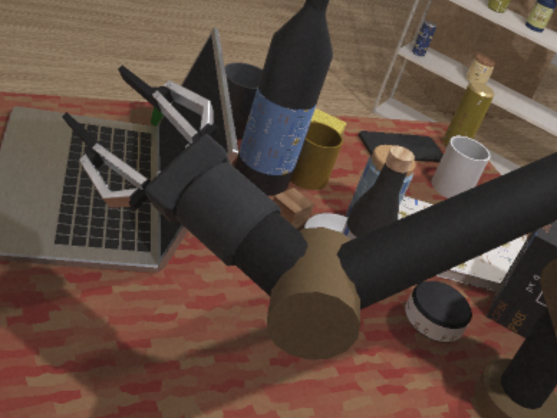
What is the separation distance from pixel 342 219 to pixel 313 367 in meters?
0.265

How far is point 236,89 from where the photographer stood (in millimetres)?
1114

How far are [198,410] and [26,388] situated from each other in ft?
0.551

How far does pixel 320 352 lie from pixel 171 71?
7.250 feet

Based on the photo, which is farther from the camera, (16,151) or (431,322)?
(16,151)

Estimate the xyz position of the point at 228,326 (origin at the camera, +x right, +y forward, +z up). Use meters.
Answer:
(-0.057, 0.862, -0.138)

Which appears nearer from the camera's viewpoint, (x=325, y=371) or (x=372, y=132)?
(x=325, y=371)

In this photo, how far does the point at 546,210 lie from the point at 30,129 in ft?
2.397

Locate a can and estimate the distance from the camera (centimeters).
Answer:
[470, 111], 129.8 centimeters

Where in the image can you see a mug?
(460, 167)

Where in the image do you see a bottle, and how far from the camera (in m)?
(286, 96), 0.976 m

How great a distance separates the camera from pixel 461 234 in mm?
594

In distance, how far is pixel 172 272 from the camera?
90.8 centimetres

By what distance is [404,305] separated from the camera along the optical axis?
97.0 cm

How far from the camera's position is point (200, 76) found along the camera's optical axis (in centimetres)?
100.5

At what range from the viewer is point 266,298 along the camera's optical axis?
914mm

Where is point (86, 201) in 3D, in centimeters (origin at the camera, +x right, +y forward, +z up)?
(-24.5, 94.8, 1.0)

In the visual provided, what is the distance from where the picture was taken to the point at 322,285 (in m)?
0.560

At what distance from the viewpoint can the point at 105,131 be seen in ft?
3.540

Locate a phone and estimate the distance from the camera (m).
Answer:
(414,142), 1.319 m
